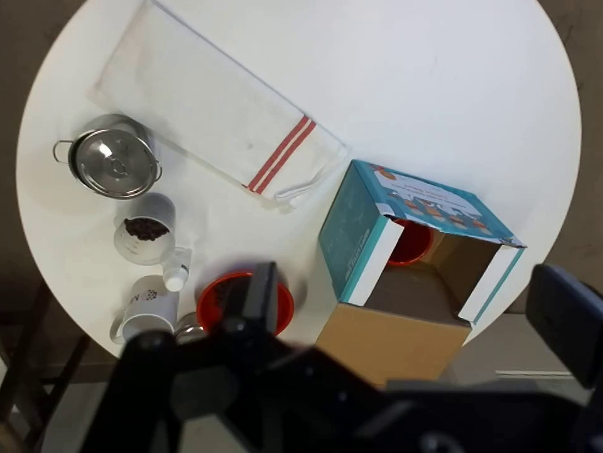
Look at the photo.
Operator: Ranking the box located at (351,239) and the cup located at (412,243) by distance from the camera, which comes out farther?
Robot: the cup
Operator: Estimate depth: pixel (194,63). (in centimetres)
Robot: approximately 61.9cm
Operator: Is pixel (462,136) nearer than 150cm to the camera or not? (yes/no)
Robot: yes
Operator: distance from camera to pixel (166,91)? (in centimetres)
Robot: approximately 63.6cm
